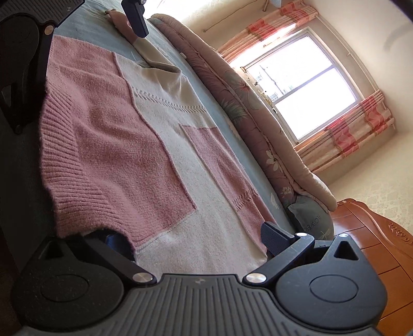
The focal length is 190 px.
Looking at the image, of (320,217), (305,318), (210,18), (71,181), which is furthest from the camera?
(210,18)

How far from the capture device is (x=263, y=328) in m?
0.034

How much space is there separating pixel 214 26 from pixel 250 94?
80.26 inches

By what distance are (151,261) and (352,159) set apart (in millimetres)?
2906

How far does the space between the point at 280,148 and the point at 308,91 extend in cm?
200.2

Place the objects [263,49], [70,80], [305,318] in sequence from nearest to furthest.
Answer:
1. [305,318]
2. [70,80]
3. [263,49]

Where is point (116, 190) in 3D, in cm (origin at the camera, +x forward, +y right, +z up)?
(14.4, -6.8, -1.0)

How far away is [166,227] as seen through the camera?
0.170 m

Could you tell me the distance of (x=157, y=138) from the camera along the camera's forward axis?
0.760ft

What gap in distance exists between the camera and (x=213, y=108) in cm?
75.2

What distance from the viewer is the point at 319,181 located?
99.0 cm

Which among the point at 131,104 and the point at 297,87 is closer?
the point at 131,104

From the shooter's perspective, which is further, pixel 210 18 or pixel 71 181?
pixel 210 18

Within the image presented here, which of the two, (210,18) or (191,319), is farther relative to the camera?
(210,18)

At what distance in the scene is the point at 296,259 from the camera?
0.220 ft

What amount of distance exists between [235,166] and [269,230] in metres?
0.302

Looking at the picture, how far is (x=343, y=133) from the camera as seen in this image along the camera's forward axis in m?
2.004

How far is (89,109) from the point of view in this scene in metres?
0.161

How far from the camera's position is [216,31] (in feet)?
7.324

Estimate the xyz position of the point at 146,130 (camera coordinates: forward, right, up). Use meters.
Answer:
(0.223, -0.065, 0.057)

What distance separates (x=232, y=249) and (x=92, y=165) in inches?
8.03

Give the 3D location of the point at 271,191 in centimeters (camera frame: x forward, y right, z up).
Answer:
(82.3, 31.6, -6.3)

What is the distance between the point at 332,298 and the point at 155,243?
13.5cm
